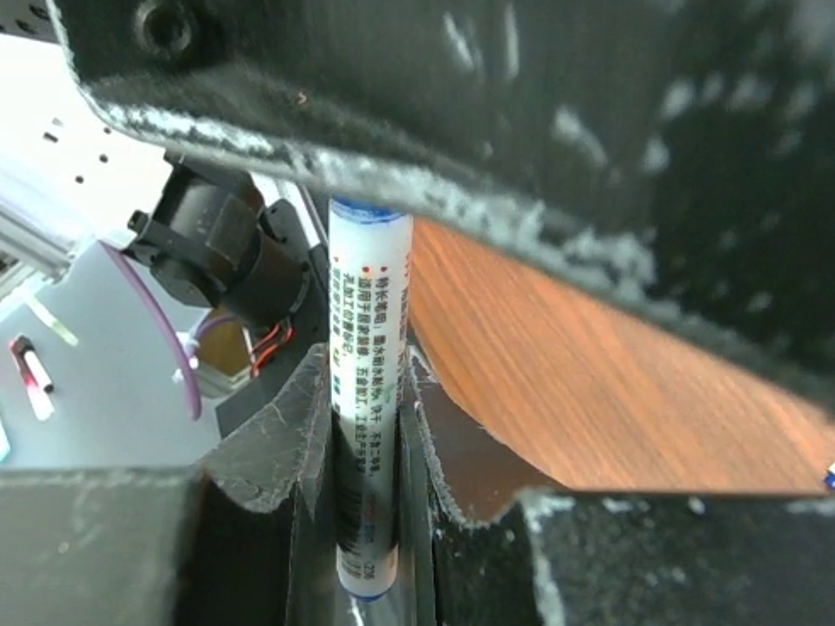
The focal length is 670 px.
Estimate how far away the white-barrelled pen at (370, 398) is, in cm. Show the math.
True size: about 1.0 cm
Edges: (332, 398), (398, 398)
Size in the image = 398 - 332 = 66 px
Distance from the camera = focal length * true size / size in the image = 670 * 1.0 / 66 = 10.2 cm
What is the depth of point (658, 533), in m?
0.03
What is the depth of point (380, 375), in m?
0.10
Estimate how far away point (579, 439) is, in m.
0.35
